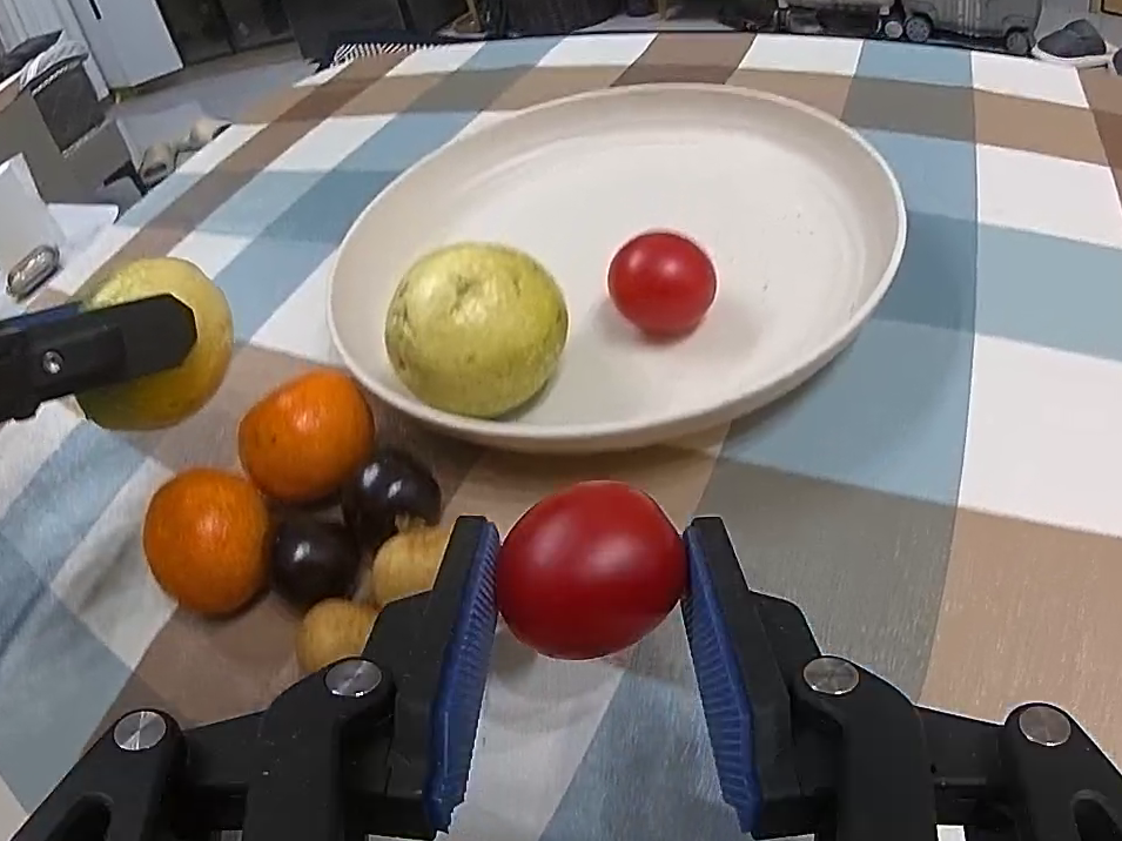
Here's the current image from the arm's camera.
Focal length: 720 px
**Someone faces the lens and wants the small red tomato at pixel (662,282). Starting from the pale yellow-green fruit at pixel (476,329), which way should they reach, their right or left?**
Left.

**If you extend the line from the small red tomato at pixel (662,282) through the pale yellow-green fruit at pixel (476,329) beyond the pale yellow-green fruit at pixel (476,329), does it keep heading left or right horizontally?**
Left.

